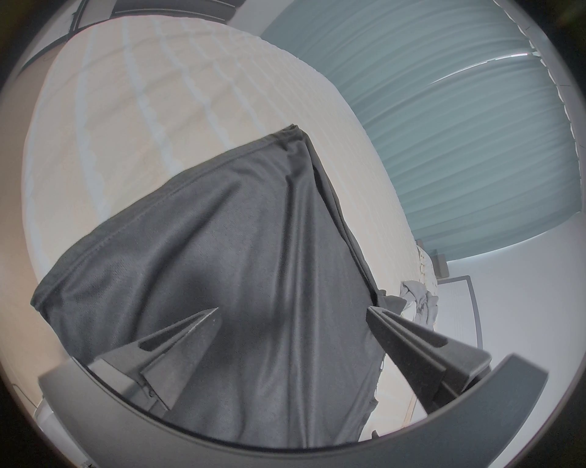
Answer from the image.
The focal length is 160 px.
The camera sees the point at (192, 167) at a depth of 13.7 cm.
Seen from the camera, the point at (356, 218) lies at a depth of 35.6 cm.
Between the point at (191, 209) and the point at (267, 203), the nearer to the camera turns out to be the point at (191, 209).
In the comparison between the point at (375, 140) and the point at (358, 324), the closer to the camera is the point at (358, 324).
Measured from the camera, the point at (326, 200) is 26.9 cm away.
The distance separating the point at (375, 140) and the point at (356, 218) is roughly 132.4 cm.
